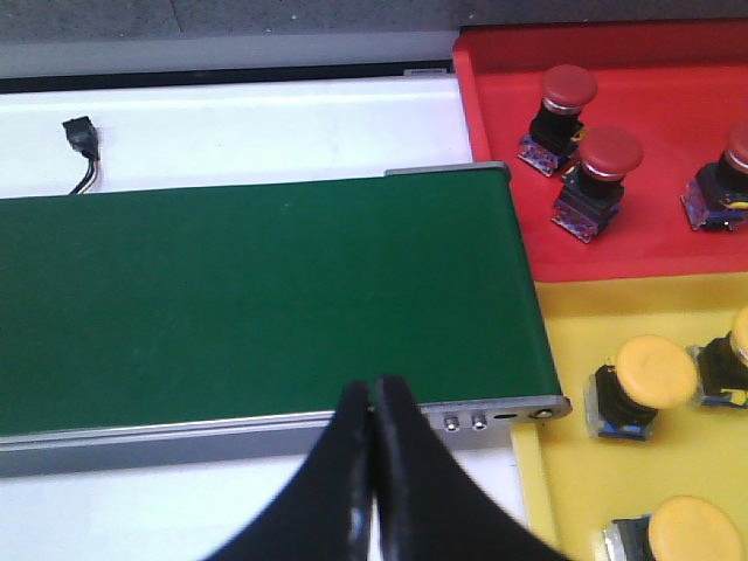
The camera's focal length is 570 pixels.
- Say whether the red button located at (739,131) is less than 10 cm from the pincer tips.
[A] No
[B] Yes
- A
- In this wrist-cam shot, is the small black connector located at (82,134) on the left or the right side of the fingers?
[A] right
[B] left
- B
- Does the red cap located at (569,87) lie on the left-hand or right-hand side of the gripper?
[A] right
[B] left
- A
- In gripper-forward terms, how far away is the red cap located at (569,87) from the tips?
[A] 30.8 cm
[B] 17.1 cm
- A
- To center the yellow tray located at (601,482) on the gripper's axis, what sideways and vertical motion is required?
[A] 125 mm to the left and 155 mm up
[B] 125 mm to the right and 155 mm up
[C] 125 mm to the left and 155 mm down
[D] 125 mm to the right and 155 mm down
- D
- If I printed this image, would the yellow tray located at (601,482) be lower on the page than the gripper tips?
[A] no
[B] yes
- B
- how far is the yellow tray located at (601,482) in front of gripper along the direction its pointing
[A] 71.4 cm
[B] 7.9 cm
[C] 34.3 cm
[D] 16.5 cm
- D
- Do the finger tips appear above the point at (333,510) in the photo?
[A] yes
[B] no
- A
